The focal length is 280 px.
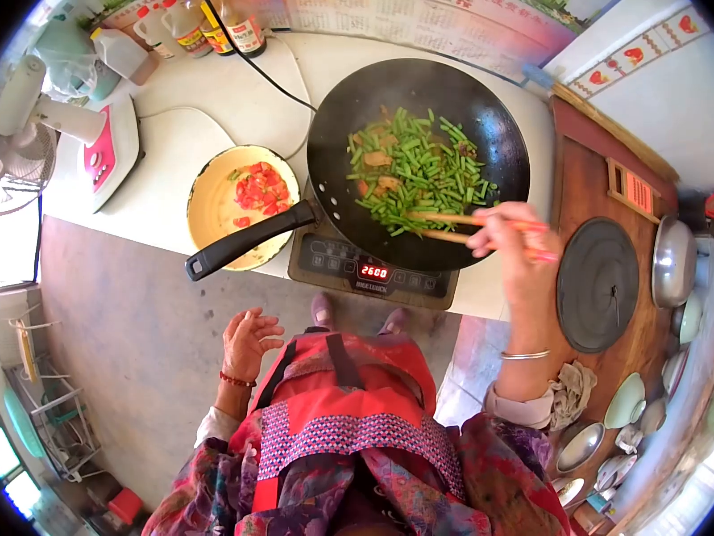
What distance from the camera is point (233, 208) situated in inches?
18.86

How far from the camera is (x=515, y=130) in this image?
33.1 centimetres

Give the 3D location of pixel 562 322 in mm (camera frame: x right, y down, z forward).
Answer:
(407, 109, 426)

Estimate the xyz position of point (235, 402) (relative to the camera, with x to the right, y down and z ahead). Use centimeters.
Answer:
(-17.9, 19.7, 34.0)

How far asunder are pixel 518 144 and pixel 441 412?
1.113 meters

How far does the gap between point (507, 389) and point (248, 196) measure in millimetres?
509

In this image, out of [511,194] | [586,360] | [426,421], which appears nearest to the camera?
[426,421]

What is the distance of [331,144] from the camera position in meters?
0.365

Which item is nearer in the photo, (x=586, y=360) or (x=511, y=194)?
(x=511, y=194)

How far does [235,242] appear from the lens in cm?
30.4

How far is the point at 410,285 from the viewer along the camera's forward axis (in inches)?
17.21

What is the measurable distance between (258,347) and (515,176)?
499mm

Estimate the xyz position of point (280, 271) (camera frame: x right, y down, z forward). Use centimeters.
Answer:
(-13.6, 0.6, 47.6)

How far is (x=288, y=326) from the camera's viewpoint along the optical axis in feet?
3.811

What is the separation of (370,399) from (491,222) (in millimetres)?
205

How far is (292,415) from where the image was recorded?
0.258 metres

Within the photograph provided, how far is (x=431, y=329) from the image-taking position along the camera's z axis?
120.0 cm

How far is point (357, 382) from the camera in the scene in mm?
355

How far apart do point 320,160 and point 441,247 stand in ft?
0.761

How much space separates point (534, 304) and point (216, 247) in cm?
34.5

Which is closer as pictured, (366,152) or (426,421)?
(426,421)

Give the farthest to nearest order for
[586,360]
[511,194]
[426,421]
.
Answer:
[586,360], [511,194], [426,421]
